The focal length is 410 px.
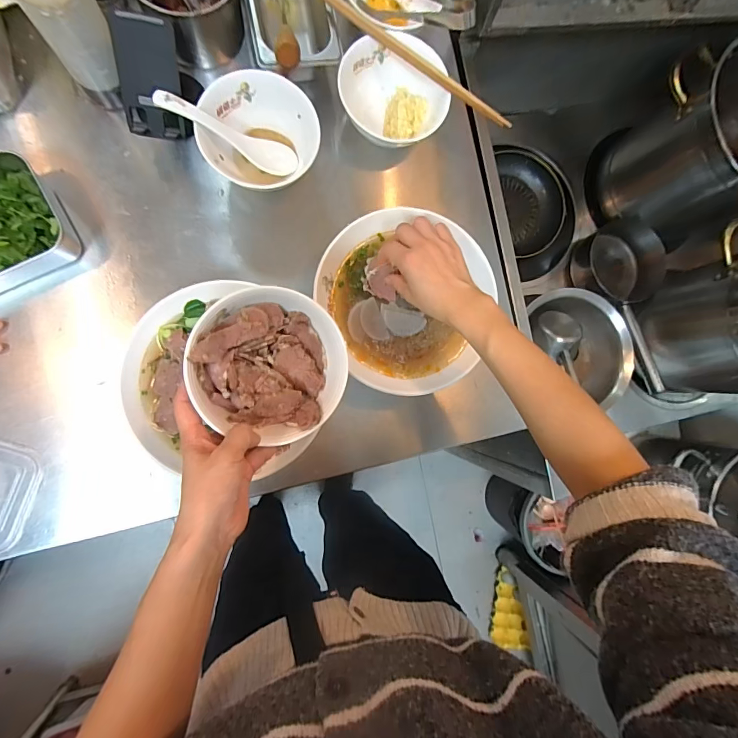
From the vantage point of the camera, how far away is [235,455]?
327 millimetres

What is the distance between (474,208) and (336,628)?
0.59 m

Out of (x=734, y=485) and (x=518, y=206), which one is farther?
(x=734, y=485)

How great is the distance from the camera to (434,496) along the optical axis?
1383 mm

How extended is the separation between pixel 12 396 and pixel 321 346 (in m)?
0.40

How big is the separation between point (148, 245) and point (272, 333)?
11.05 inches

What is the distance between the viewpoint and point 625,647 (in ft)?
0.77

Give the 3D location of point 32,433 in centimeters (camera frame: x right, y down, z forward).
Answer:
(-41.3, 8.0, 49.8)

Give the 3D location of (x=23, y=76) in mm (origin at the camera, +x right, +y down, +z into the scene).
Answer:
(-454, -385, 534)

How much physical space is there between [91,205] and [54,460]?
1.118ft

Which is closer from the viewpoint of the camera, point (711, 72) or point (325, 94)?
point (325, 94)

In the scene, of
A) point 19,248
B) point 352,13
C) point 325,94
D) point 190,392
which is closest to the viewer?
point 190,392

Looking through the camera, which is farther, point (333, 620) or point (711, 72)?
point (711, 72)

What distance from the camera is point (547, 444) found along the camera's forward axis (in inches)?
14.52

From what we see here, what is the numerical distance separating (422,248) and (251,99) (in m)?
0.31

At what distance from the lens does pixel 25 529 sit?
48.8 cm

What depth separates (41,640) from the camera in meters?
1.33

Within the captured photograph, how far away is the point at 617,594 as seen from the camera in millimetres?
246

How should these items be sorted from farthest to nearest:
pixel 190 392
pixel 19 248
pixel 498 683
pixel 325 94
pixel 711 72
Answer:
pixel 711 72, pixel 325 94, pixel 19 248, pixel 190 392, pixel 498 683

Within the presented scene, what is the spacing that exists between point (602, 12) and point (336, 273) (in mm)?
661

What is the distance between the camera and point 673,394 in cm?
103.1

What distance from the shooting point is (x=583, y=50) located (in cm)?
78.9

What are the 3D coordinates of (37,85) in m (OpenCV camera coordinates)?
(-0.441, -0.378, 0.540)
